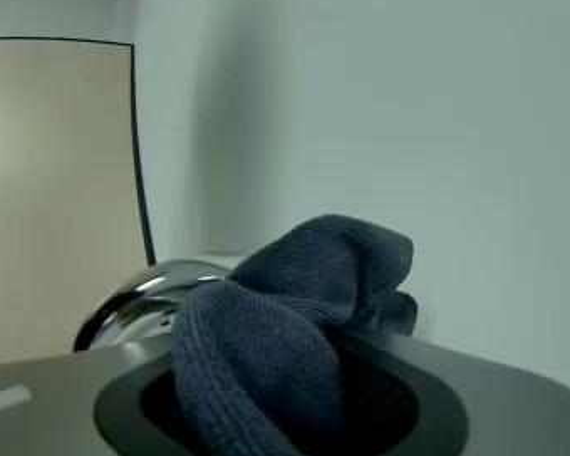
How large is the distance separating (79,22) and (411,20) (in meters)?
1.719

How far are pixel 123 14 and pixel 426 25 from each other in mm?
1578

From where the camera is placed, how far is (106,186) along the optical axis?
28.88 inches

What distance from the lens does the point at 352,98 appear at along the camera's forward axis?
18.3 cm

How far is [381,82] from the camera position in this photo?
16.1cm

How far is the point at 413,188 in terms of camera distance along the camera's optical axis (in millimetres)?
161

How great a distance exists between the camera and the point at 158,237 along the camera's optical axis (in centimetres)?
72.0

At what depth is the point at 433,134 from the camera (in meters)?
0.143

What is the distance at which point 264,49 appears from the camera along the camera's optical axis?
0.253m

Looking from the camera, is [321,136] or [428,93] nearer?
[428,93]

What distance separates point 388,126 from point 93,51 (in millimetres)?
1190

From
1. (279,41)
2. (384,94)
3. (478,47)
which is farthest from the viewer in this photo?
(279,41)

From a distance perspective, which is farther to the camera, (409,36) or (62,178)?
(62,178)

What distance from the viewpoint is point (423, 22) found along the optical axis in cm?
12.6

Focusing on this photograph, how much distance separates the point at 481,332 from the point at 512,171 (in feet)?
0.340

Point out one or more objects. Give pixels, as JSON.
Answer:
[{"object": "dark blue cloth", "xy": [287, 336]}]

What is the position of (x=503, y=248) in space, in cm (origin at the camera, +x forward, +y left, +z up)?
(12.3, -12.9, -1.6)

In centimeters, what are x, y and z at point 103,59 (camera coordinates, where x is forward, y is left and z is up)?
(74.6, 73.8, 65.2)
